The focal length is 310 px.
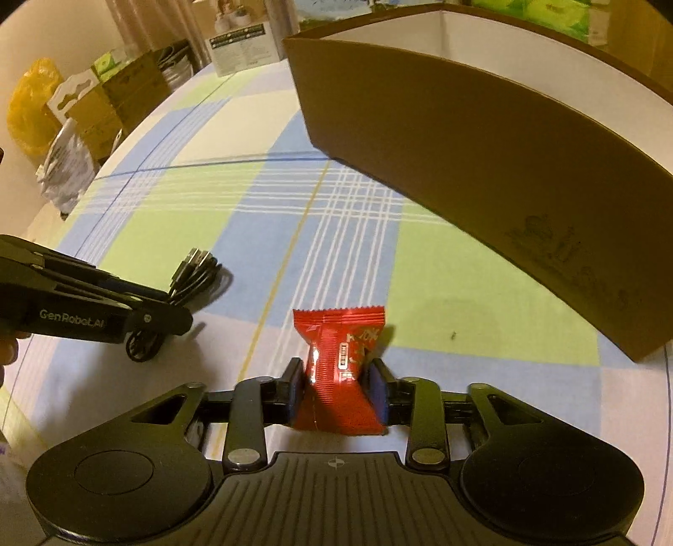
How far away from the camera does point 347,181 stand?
258 mm

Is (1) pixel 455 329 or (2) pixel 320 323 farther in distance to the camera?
(1) pixel 455 329

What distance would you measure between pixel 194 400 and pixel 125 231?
0.967 ft

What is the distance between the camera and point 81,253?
0.28m

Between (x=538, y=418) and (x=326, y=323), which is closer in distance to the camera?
(x=538, y=418)

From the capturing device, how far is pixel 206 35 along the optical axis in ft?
1.31

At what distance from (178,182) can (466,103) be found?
0.993 feet

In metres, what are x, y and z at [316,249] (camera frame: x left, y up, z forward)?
(0.014, 0.030, 0.223)

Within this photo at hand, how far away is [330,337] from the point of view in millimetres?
138

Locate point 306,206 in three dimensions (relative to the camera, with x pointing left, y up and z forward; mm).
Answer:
(24, 68, 248)

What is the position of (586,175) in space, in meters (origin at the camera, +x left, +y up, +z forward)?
(-0.116, 0.054, 0.104)

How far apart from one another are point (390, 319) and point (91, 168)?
48.13 inches

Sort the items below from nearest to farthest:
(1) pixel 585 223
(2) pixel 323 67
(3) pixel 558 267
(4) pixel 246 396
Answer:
1. (4) pixel 246 396
2. (1) pixel 585 223
3. (3) pixel 558 267
4. (2) pixel 323 67

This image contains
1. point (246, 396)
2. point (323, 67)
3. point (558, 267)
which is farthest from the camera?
point (323, 67)

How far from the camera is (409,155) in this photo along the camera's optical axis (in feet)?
0.65

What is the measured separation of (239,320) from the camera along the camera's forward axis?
20.1 centimetres

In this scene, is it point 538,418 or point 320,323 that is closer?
point 538,418

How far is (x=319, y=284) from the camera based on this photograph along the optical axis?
0.21 metres

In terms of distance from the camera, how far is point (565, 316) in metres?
0.16

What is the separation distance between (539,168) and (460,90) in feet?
0.18

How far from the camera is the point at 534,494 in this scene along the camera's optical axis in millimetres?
40

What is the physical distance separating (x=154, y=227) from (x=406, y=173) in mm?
242

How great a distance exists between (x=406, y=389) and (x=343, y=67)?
0.659ft
